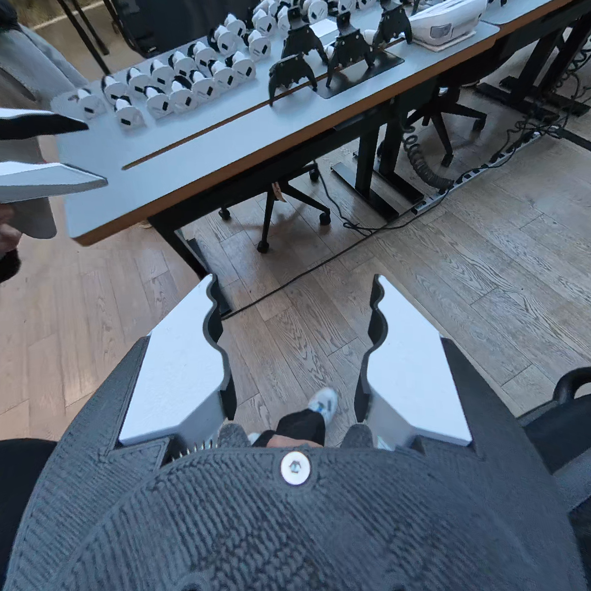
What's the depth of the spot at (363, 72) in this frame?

roughly 0.680 metres

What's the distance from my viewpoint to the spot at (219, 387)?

roughly 0.070 metres

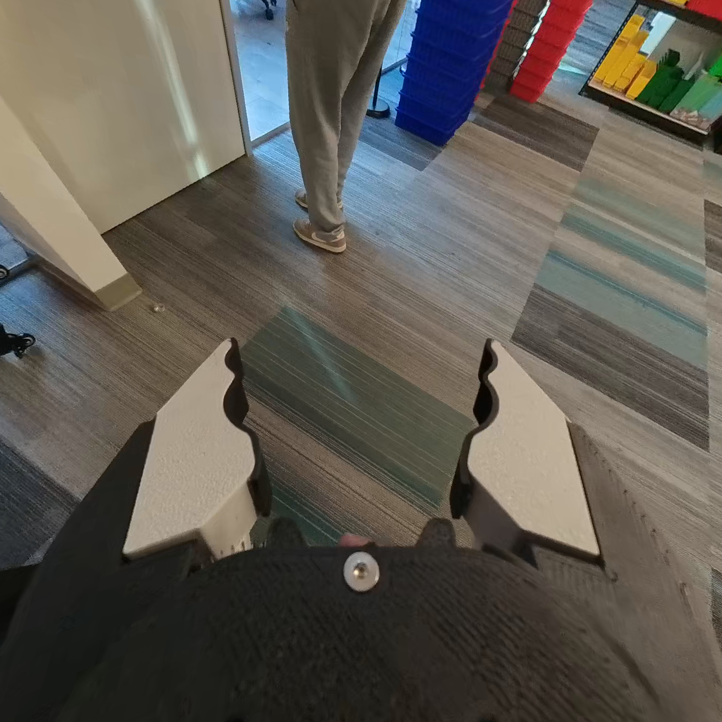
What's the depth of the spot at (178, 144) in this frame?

roughly 1.383 metres

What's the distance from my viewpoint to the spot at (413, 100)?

roughly 2.011 metres

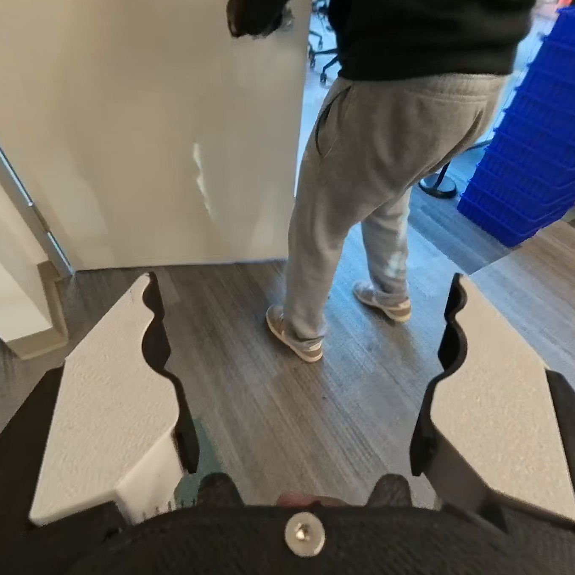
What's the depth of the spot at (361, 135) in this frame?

roughly 0.685 metres

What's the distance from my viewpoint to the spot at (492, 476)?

roughly 0.058 metres

